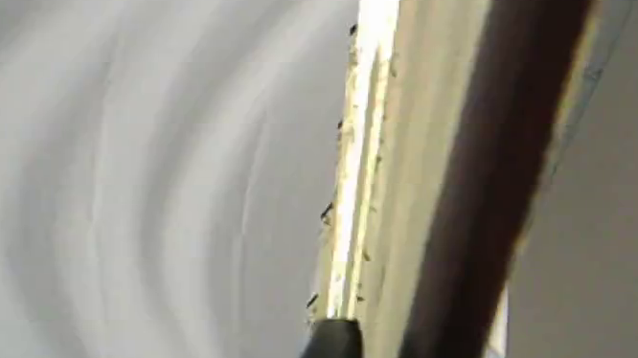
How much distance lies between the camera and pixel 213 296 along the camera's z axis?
1661 mm

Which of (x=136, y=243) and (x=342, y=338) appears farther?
(x=136, y=243)

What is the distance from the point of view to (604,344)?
4117 millimetres

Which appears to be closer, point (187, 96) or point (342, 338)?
point (342, 338)

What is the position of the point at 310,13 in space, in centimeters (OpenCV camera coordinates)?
(-1.3, -26.8, 140.0)

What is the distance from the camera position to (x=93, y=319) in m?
1.617

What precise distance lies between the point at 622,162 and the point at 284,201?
270.1 cm

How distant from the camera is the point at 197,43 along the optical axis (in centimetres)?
138.6

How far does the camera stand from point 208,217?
1565 mm

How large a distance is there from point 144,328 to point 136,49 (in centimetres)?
56.7

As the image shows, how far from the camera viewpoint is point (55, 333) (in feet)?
5.283

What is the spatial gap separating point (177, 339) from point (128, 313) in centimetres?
11.8

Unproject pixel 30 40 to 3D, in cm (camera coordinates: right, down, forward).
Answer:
(-42.7, -20.6, 132.0)

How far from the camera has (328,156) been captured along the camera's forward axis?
155.0 cm

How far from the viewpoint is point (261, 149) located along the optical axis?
4.967 ft

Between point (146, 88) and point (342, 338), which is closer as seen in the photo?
point (342, 338)

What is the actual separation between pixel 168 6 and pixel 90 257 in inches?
18.95

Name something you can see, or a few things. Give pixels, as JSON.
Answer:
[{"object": "fan", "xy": [465, 167]}]
